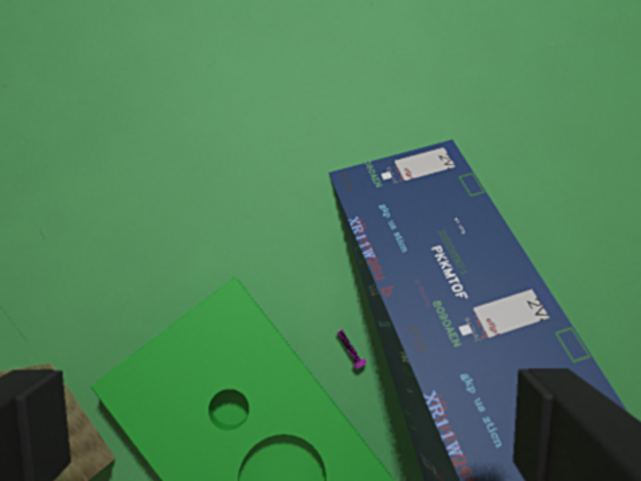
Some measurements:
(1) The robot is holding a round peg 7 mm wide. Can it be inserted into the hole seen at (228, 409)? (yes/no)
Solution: yes
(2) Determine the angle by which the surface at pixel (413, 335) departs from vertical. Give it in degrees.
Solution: ~63 degrees
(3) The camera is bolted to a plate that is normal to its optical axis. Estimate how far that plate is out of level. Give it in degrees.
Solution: ~10 degrees
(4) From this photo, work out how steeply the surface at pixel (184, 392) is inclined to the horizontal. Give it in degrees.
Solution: ~0 degrees
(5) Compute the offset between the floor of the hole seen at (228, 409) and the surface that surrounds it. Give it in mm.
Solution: ~10 mm
